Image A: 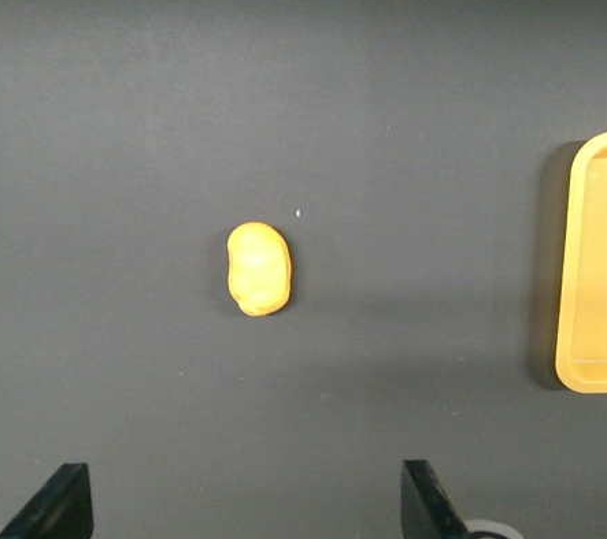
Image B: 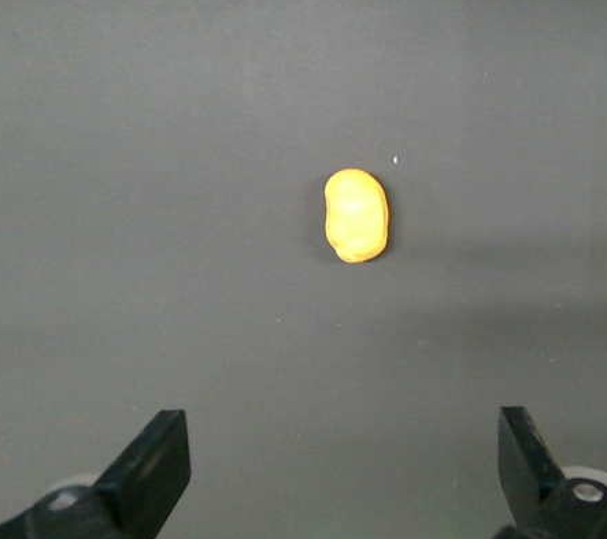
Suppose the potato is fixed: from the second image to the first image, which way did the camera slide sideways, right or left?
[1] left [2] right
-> 2
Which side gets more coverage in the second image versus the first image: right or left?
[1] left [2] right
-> 1
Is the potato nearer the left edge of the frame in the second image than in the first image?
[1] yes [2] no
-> 2
